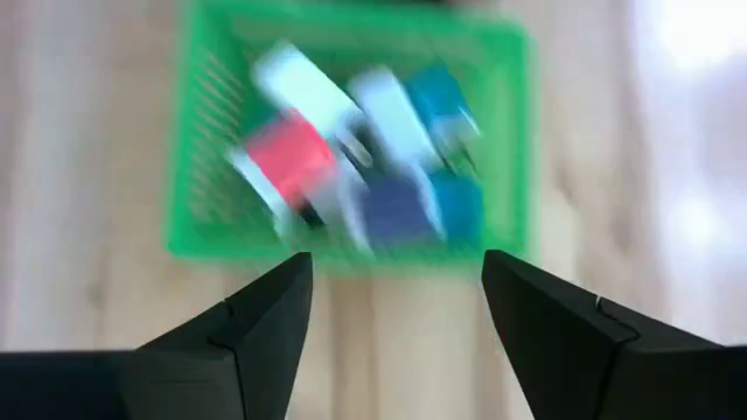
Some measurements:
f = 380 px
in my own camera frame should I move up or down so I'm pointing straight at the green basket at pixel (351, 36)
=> up
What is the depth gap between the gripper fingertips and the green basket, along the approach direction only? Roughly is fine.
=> 10 centimeters
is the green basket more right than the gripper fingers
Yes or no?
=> no
